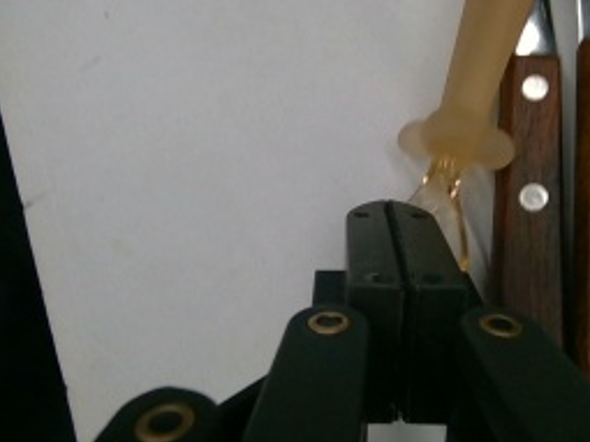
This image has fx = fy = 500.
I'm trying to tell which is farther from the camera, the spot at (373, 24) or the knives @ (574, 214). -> Seen from the camera, of the spot at (373, 24) and the knives @ (574, 214) the further one is the spot at (373, 24).
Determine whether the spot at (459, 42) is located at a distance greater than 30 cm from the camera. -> nope
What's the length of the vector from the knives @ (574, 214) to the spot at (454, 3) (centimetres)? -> The real-world distance between the knives @ (574, 214) and the spot at (454, 3) is approximately 6.6 cm.
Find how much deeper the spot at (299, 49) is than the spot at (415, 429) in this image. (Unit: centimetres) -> The distance from the camera to the spot at (299, 49) exceeds that to the spot at (415, 429) by 3.6 cm.
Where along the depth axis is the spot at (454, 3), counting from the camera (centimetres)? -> The distance from the camera to the spot at (454, 3) is 13.1 cm.
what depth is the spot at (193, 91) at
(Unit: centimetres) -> The depth of the spot at (193, 91) is 14.2 cm.
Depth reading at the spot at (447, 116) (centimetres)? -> The spot at (447, 116) sits 9.5 cm from the camera.
